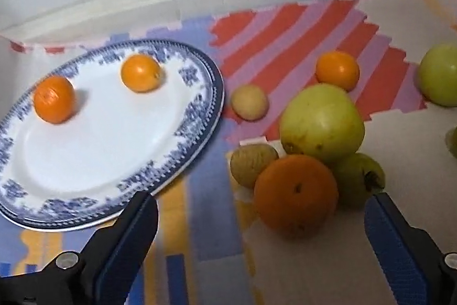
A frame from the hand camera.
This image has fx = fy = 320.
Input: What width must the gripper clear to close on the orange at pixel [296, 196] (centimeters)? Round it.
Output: 4 centimeters
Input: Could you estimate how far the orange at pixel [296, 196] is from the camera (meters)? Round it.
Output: 0.14 meters
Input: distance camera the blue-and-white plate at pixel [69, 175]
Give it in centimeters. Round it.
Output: 20 centimeters
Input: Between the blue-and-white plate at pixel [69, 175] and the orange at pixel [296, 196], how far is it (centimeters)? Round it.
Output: 16 centimeters
